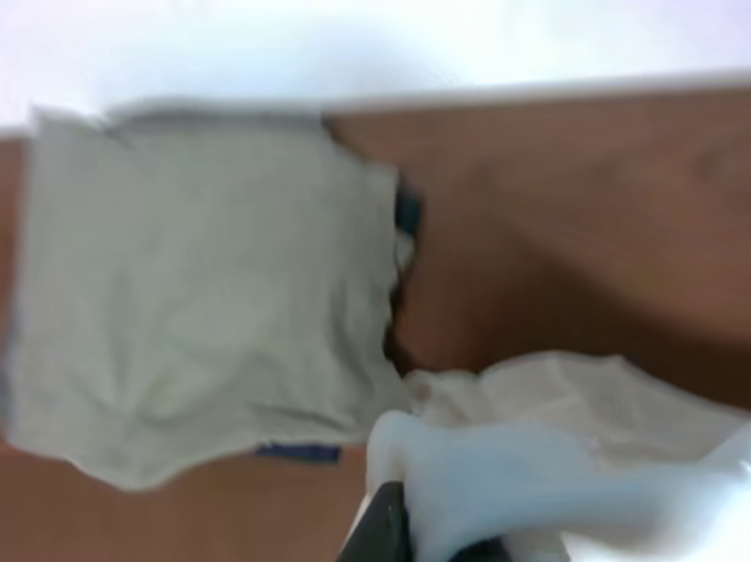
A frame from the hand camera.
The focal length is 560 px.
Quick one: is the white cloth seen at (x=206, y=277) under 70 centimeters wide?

Yes.

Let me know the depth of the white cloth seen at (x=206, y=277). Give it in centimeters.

Approximately 40.9 centimeters.

